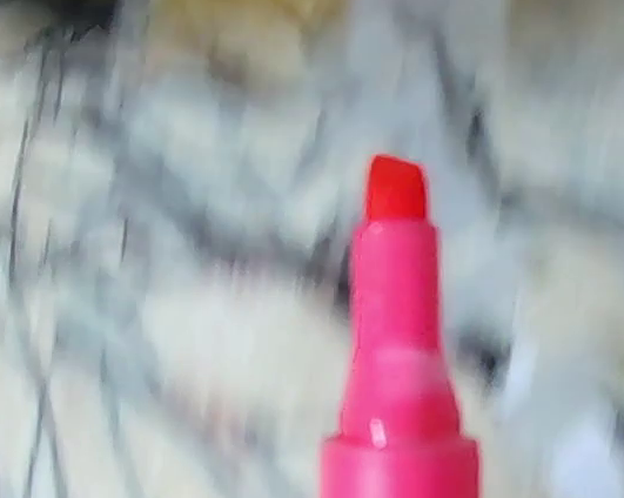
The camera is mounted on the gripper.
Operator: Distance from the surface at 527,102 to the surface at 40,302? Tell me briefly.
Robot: Looks like 177 millimetres.
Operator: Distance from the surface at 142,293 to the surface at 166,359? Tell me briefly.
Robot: Looks like 27 millimetres.
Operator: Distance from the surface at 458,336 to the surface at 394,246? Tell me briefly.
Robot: Looks like 144 millimetres.
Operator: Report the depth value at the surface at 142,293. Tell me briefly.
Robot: Looks like 253 millimetres.
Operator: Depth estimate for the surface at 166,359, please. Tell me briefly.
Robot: Depth: 238 millimetres.
